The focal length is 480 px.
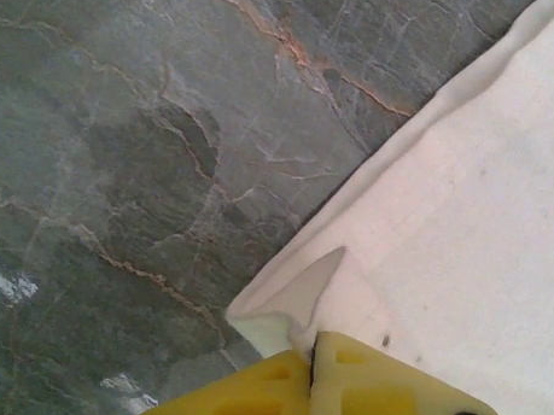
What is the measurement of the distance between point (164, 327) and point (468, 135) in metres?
0.102

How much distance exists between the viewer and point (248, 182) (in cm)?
12.9

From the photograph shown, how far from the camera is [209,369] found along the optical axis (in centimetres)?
13.2

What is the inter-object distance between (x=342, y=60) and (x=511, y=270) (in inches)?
3.31

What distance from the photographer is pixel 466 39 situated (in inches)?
5.43

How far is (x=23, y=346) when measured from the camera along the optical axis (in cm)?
12.1

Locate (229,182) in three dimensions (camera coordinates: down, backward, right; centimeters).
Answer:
(-0.7, -12.8, -1.2)

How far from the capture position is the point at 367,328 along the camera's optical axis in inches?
5.34

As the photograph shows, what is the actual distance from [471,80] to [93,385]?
13.6 centimetres

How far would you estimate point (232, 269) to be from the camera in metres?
0.130

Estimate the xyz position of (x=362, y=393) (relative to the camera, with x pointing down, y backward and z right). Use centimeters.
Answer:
(2.7, -7.0, 1.3)

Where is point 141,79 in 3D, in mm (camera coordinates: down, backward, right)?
(-32, -120, -34)

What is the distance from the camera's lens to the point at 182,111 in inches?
4.84

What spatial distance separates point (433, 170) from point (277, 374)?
0.084 metres

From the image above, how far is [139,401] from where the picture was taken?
0.424ft

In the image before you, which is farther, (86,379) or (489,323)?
(489,323)

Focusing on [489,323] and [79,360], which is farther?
[489,323]

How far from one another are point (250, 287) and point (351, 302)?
0.028 m

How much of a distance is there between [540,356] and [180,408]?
0.131 meters

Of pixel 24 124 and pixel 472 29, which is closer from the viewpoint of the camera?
pixel 24 124

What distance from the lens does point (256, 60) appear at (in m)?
0.125
